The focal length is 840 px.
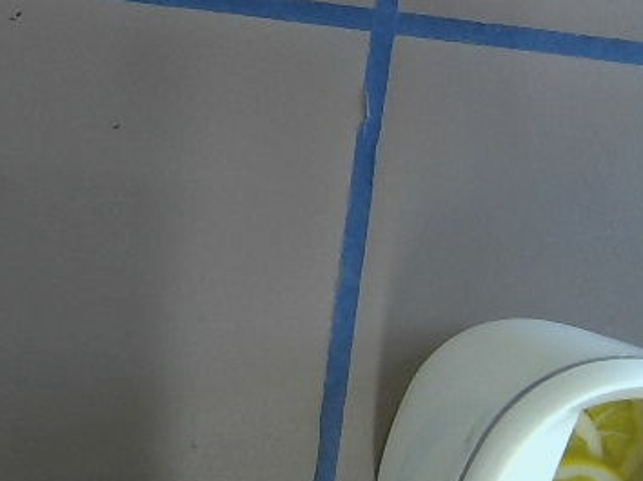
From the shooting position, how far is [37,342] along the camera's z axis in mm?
363

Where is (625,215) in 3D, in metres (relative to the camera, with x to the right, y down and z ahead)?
(0.133, -0.012, 0.382)

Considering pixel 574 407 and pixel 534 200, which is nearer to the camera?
pixel 574 407

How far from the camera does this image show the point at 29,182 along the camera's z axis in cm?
35.8

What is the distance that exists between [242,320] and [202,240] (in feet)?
0.129

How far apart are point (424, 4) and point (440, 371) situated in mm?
157

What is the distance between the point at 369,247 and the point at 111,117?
5.00 inches

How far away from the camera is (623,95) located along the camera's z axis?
14.92 inches

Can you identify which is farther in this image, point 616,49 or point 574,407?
point 616,49

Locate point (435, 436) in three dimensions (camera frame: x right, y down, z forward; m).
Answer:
(0.039, 0.069, 0.304)

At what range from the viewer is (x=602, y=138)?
14.93 inches

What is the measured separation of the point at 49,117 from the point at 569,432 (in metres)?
0.243

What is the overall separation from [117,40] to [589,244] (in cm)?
22.6

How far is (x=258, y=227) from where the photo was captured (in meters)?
0.368

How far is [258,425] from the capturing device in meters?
0.374

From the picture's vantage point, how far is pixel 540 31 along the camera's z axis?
374 mm

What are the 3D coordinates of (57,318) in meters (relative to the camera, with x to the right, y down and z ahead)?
(-0.116, 0.035, 0.363)

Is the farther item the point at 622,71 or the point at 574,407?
the point at 622,71

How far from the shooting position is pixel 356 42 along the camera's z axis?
36.7cm

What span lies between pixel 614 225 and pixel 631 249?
13 millimetres

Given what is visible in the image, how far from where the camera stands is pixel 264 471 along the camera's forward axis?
1.231 ft
